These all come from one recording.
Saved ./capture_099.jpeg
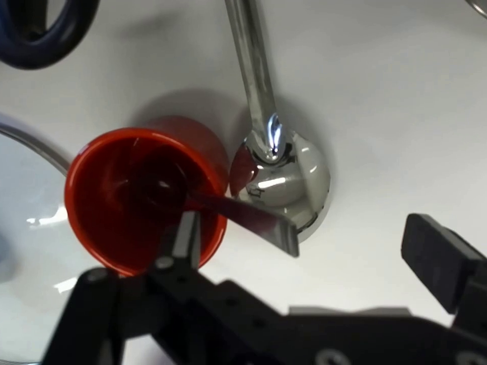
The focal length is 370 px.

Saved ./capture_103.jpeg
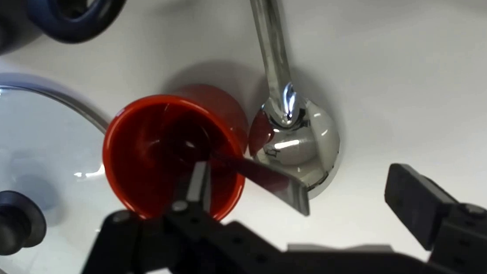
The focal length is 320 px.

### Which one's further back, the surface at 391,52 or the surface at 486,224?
The surface at 391,52.

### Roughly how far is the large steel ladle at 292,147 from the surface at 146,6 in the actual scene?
160 mm.

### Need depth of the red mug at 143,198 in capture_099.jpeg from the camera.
272 mm.

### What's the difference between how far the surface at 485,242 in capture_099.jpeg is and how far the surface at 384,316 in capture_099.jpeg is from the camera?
191 mm.

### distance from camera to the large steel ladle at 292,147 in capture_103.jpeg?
257 mm.

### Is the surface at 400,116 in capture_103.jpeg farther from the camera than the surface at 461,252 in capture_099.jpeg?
Yes.

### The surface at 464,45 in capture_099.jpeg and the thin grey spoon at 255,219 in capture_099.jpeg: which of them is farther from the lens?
The surface at 464,45 in capture_099.jpeg.

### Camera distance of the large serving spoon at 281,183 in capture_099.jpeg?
265 mm.

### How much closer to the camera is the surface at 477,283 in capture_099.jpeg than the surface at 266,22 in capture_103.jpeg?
129 mm.

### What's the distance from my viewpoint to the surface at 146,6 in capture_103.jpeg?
251 mm.

